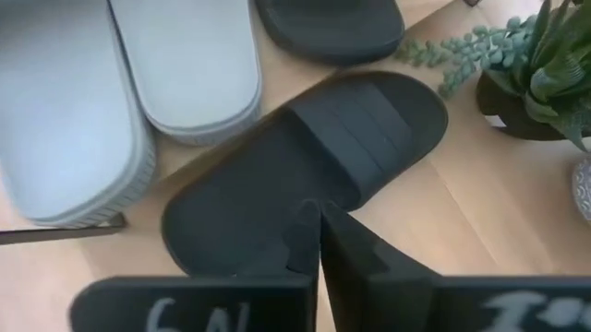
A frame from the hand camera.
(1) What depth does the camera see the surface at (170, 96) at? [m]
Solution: 0.174m.
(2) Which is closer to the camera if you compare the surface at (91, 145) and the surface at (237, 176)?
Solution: The surface at (91, 145).
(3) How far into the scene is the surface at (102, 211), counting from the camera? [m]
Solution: 0.168m.
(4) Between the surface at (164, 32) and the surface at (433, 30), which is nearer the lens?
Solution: The surface at (164, 32).
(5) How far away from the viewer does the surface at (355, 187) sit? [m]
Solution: 0.194m.
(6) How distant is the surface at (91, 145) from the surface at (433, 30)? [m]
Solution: 0.300m.
